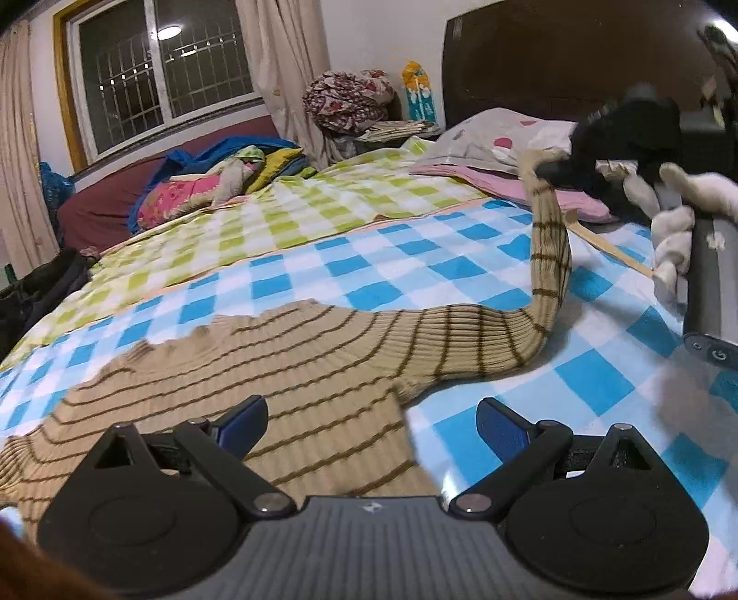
1. Estimate depth: the spot at pixel (x=129, y=307).
~19.6 inches
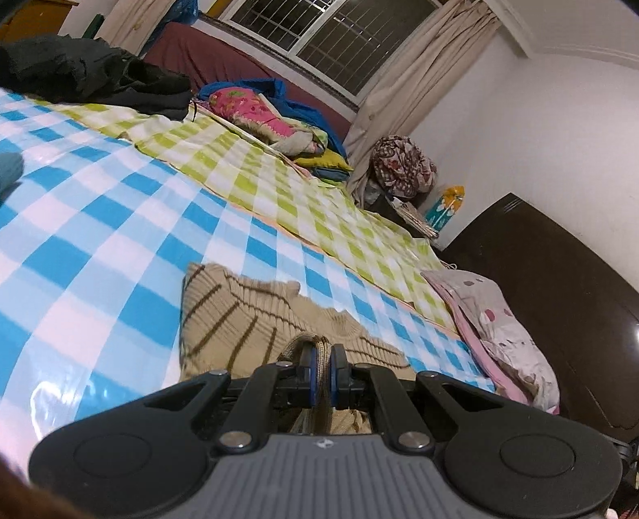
2. Estimate depth: the spot at pixel (x=564, y=407).
~27.4 inches
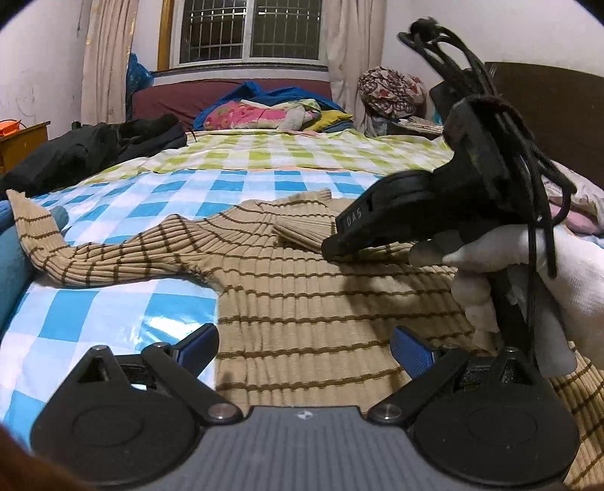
3. Estimate depth: the spot at pixel (x=107, y=138).
~23.6 inches
